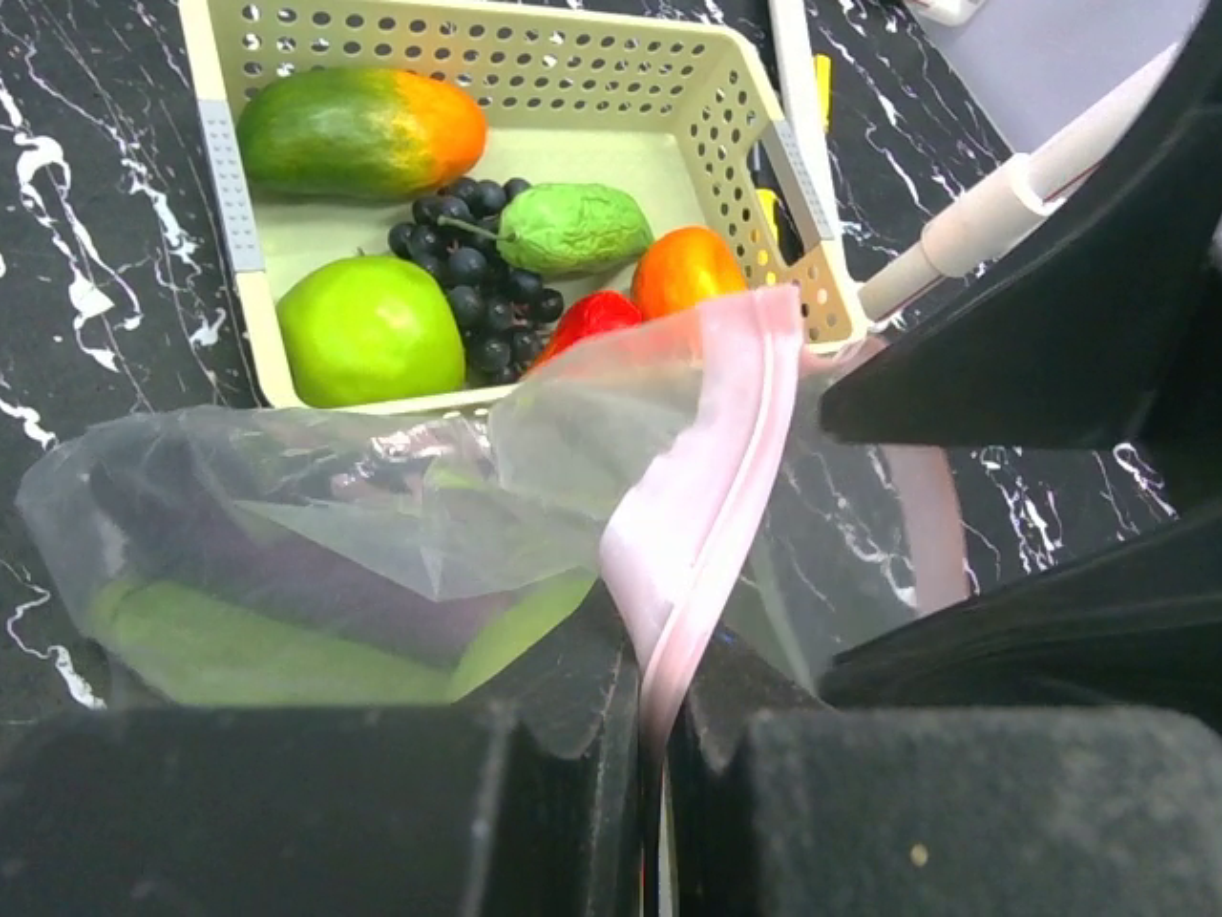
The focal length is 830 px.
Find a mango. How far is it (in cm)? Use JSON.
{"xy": [358, 130], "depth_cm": 38.7}
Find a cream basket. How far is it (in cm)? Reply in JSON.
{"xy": [233, 182], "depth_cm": 31.9}
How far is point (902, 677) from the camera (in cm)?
13.6
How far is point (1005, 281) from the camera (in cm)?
17.8
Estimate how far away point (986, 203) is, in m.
0.396
